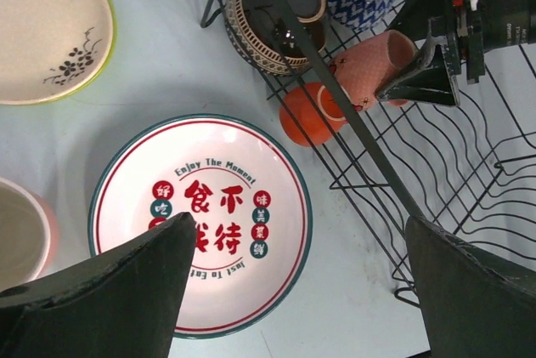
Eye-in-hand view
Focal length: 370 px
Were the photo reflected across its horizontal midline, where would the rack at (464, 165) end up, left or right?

right

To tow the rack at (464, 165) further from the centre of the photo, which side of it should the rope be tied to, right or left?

right

